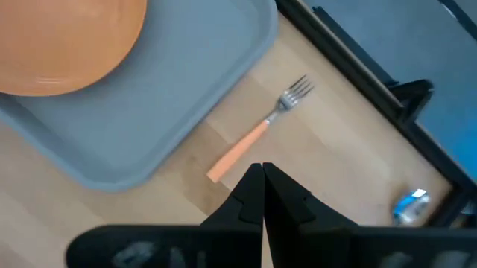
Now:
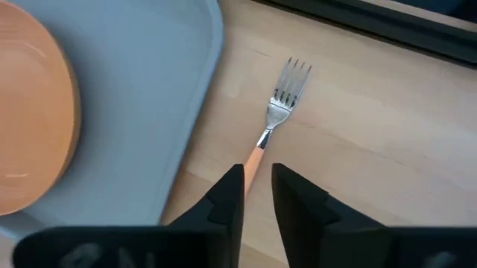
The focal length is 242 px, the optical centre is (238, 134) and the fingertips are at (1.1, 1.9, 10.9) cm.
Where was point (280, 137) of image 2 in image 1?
[280, 121]
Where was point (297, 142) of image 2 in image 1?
[290, 128]
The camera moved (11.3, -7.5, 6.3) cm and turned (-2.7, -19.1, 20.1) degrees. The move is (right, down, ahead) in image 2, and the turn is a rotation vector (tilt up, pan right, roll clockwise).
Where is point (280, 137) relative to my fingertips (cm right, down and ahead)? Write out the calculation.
In image 1: (280, 121)
Lens distortion: small
Corrected for the turn = (280, 121) rotated by (2.7, 19.1, -20.1) degrees = (360, 77)
Shift in x = 360 − 280 = 80 px
Pixels from centre = 360 − 238 = 122 px
Depth = (focal length × move right − pixels from centre × move ahead) / shift = (242 × 11.3 − 122 × 6.3) / 80 = (2734.6 − 768.6) / 80 = 1966 / 80 = 24.6 cm
Right of the camera = (x − centre x) × depth / focal length = (280 − 238) × 24.6 / 242 = 4.3 cm
Down from the camera = (y − centre y) × depth / focal length = (137 − 134) × 24.6 / 242 = 0.3 cm
From the fingertips = (right, down, depth) − fingertips = (4.3, 0.3, 24.6) − (1.1, 1.9, 10.9) = (3.2, -1.6, 13.7) cm
Between the fingers? no
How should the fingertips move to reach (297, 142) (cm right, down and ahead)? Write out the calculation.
In image 1: (290, 128)
Lens distortion: small
Corrected for the turn = (290, 128) rotated by (2.7, 19.1, -20.1) degrees = (375, 80)
Shift in x = 375 − 297 = 78 px
Pixels from centre = 375 − 238 = 137 px
Depth = (focal length × move right − pixels from centre × move ahead) / shift = (242 × 11.3 − 137 × 6.3) / 78 = (2734.6 − 863.1) / 78 = 1871.5 / 78 = 24.0 cm
Right of the camera = (x − centre x) × depth / focal length = (297 − 238) × 24.0 / 242 = 5.9 cm
Down from the camera = (y − centre y) × depth / focal length = (142 − 134) × 24.0 / 242 = 0.8 cm
From the fingertips = (right, down, depth) − fingertips = (5.9, 0.8, 24.0) − (1.1, 1.9, 10.9) = (4.8, -1.1, 13.1) cm
Between the fingers? no
